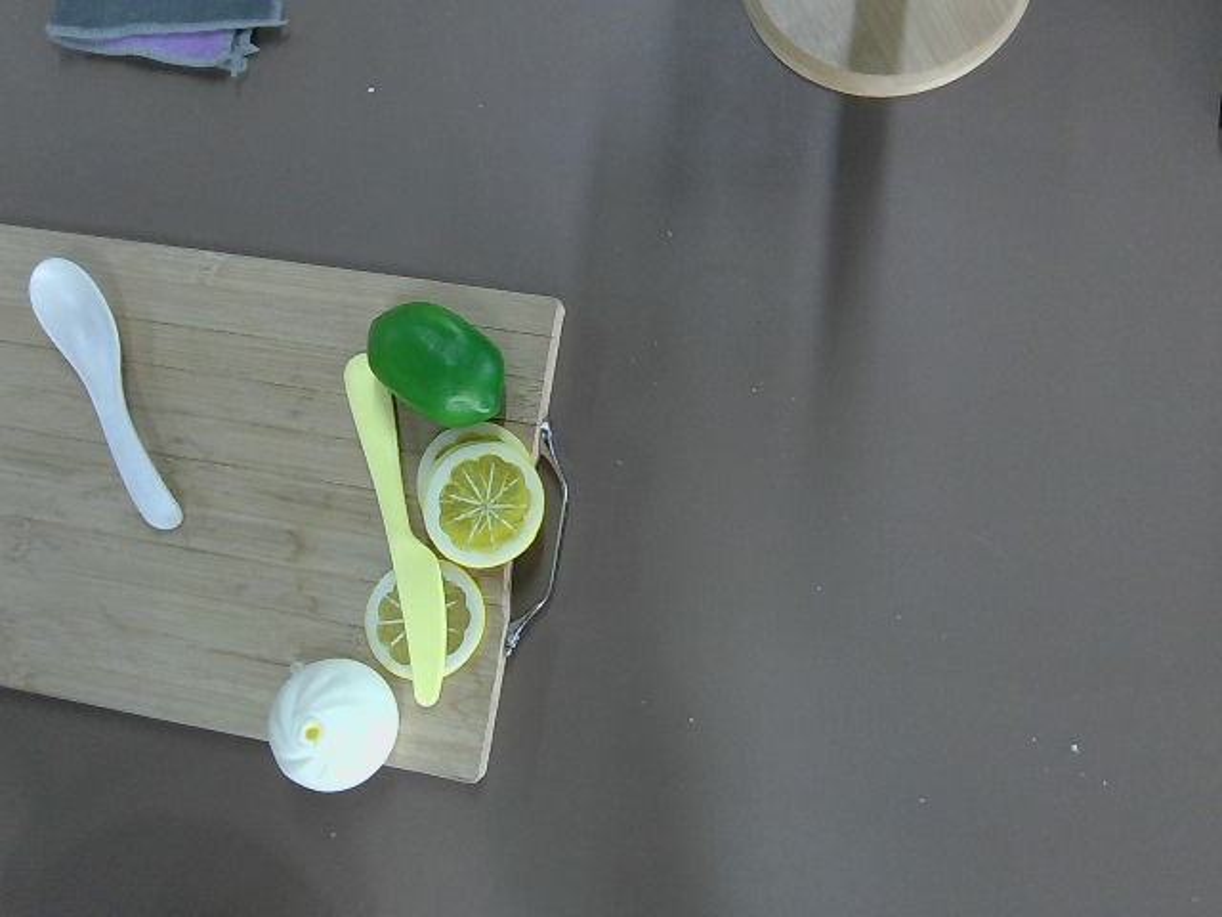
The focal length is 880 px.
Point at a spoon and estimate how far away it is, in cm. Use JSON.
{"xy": [65, 297], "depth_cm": 44.7}
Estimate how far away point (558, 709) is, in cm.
43.2
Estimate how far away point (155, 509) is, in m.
0.44
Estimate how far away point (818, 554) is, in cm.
42.7
